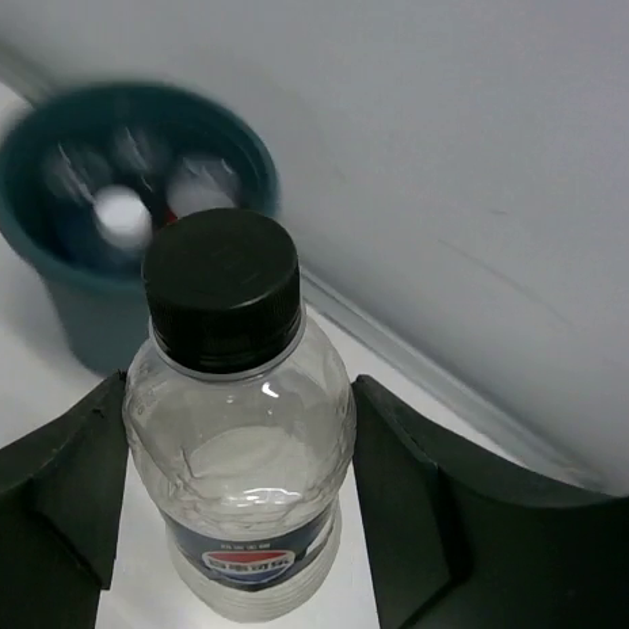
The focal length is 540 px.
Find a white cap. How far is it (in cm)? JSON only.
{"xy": [124, 221], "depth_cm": 42.1}
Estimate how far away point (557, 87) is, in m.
0.44
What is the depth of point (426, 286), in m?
0.66
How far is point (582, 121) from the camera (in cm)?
44.0
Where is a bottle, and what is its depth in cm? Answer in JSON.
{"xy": [240, 419], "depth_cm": 11.3}
